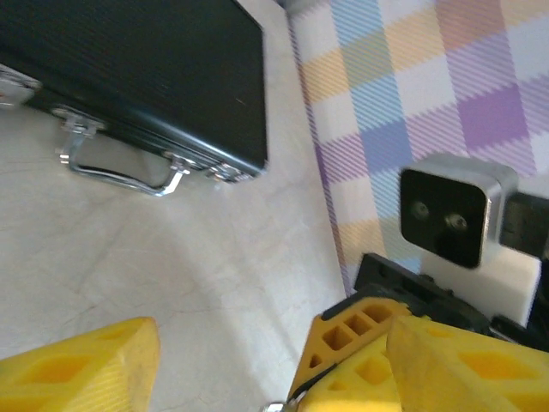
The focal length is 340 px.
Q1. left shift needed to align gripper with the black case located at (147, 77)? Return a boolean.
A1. True

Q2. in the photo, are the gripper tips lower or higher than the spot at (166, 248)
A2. The gripper tips are lower in the photo.

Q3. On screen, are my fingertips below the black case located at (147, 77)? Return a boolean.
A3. True.

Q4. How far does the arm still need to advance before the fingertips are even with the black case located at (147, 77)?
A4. Roughly 209 mm ahead of the tips.

